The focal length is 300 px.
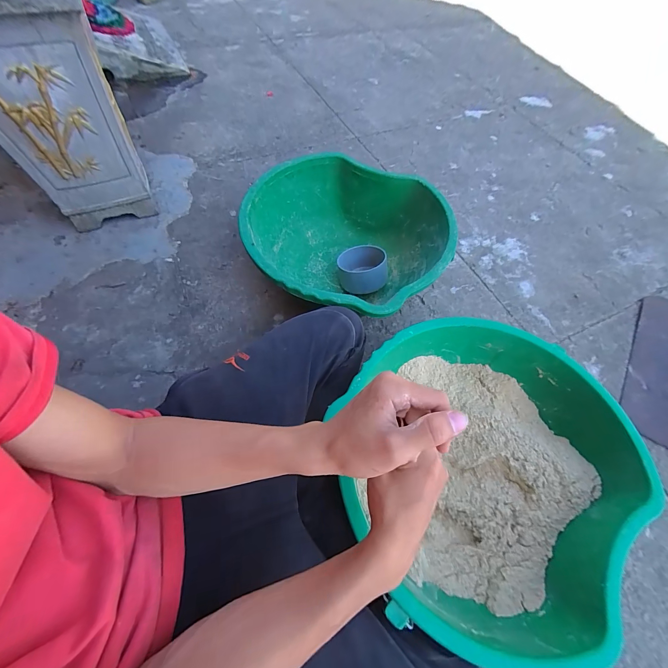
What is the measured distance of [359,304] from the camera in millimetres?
540

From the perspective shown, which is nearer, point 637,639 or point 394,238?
point 637,639

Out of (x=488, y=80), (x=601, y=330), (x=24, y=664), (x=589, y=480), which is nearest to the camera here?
(x=24, y=664)

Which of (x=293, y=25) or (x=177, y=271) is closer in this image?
(x=177, y=271)

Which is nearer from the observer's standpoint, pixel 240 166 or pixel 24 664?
pixel 24 664

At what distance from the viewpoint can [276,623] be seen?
26.1 centimetres

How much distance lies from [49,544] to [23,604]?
0.04 meters

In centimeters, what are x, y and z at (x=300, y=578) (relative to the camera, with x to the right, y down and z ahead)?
(-3.2, 23.6, 29.3)

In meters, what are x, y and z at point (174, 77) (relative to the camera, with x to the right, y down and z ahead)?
(-0.687, -1.107, 1.313)

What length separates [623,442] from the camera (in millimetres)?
472

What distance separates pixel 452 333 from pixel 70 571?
568mm

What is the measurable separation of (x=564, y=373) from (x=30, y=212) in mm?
1358

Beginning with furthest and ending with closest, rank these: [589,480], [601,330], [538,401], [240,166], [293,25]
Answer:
[293,25] → [240,166] → [601,330] → [538,401] → [589,480]

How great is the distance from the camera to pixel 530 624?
39.3 centimetres

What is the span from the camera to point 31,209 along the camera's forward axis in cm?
85.8

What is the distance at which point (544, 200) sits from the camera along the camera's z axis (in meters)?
1.04

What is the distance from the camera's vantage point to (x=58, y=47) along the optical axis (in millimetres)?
561

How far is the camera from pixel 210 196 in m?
0.96

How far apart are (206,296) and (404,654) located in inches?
29.23

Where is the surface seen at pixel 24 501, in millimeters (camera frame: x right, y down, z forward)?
(-221, 120, 218)

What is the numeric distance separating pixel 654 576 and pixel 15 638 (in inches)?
34.48

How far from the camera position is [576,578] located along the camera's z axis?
0.40 metres

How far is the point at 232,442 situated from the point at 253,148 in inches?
44.88
